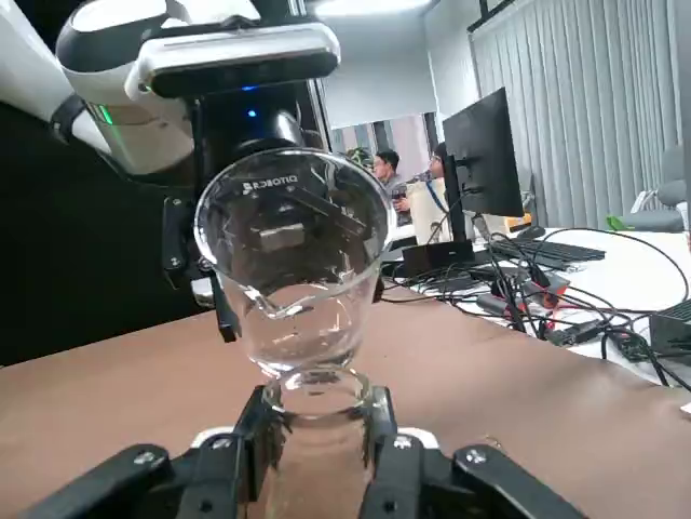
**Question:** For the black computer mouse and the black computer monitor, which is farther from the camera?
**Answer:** the black computer mouse

